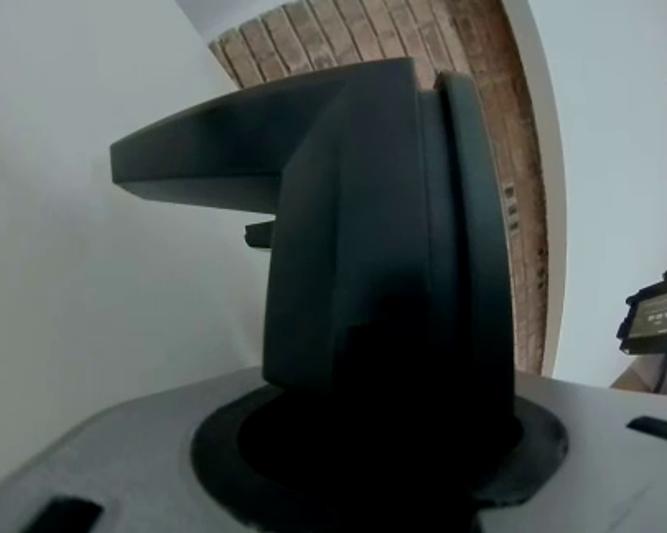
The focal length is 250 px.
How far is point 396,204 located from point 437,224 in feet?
0.044

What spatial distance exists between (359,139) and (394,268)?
0.139ft

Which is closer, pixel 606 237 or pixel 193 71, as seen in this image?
pixel 193 71

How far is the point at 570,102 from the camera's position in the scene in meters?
0.376

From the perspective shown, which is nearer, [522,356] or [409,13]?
[409,13]

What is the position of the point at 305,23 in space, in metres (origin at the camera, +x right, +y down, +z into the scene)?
(-0.092, -0.571, 0.434)

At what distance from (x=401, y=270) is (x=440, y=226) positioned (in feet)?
0.058

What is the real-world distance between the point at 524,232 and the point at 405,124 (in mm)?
933

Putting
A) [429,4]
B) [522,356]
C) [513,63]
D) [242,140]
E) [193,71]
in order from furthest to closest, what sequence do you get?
[522,356], [513,63], [429,4], [193,71], [242,140]

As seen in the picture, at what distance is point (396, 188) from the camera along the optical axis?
2.64 inches

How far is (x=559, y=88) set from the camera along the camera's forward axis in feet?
1.185

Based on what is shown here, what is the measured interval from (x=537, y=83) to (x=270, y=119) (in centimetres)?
75.4

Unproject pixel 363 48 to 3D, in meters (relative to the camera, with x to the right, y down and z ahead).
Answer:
(0.053, -0.527, 0.464)

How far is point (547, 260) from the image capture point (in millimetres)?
790

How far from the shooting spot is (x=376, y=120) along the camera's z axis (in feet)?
0.229

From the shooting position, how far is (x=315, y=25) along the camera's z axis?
436mm

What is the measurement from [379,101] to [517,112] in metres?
0.800

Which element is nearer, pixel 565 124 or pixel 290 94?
pixel 290 94

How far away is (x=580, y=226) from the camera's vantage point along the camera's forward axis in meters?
0.561

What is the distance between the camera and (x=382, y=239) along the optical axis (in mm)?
68

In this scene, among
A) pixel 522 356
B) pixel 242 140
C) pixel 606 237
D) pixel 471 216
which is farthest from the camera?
pixel 522 356

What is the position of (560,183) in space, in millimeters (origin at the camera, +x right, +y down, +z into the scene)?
(655, -228, 511)

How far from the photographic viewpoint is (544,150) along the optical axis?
513 millimetres
